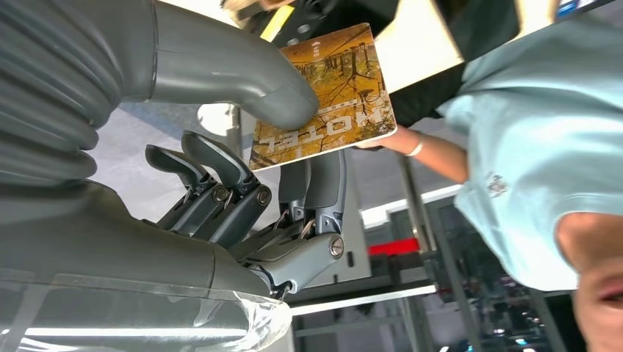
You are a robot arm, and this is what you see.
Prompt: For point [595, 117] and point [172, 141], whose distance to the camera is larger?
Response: point [172, 141]

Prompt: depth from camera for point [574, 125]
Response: approximately 18.6 inches

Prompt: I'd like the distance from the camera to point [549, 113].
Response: approximately 19.6 inches

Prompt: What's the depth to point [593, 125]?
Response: approximately 18.0 inches

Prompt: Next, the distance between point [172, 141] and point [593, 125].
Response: approximately 69.2 inches

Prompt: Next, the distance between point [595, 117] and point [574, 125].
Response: approximately 1.0 inches

